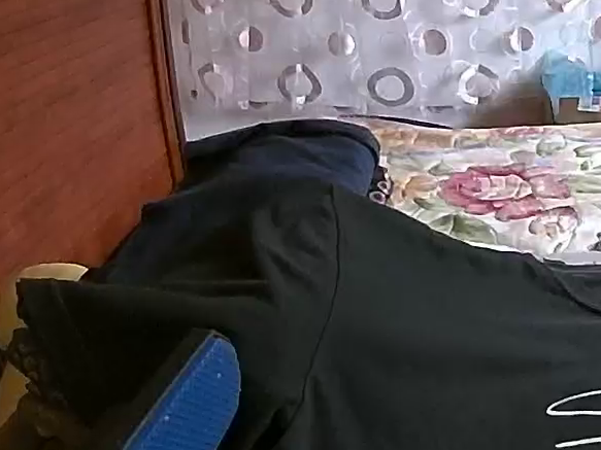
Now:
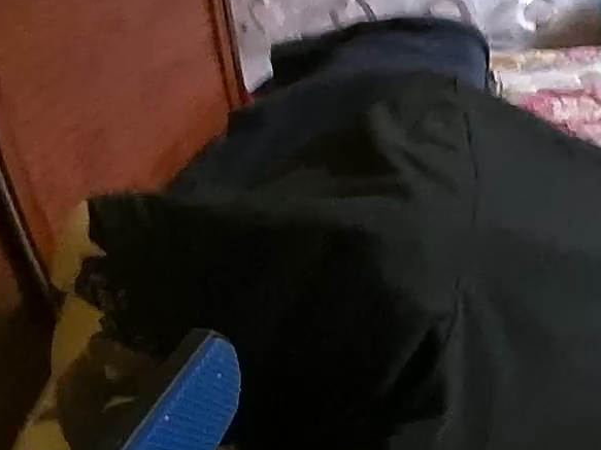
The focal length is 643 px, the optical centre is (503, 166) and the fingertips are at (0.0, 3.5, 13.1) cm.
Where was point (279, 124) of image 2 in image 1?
[183, 218]
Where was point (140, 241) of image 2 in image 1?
[57, 322]
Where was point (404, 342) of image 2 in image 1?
[257, 420]
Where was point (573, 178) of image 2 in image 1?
[439, 277]
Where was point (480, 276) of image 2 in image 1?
[331, 367]
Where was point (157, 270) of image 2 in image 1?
[69, 347]
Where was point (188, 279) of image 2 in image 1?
[93, 357]
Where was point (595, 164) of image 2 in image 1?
[464, 263]
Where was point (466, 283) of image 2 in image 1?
[316, 372]
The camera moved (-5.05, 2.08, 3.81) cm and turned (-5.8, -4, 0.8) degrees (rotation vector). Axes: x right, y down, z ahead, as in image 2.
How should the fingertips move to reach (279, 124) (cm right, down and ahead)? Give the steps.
In image 1: (183, 218)
Lens distortion: too large to triangulate
Depth by eye ≈ 33.4 cm
Right of the camera ≈ -12.1 cm
Down from the camera ≈ -2.3 cm
Offset = (right, down, depth) − fingertips = (-12.1, -2.3, 33.4) − (0.0, 3.5, 13.1) = (-12.1, -5.8, 20.3) cm
Would closing now pinch that exact spot? no
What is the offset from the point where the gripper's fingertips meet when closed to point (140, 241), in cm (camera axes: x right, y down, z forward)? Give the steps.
In image 1: (57, 322)
Lens distortion: too large to triangulate
Depth by eye ≈ 24.0 cm
Right of the camera ≈ -15.4 cm
Down from the camera ≈ 3.2 cm
Offset = (right, down, depth) − fingertips = (-15.4, 3.2, 24.0) − (0.0, 3.5, 13.1) = (-15.4, -0.3, 10.9) cm
Would closing now pinch that exact spot? no
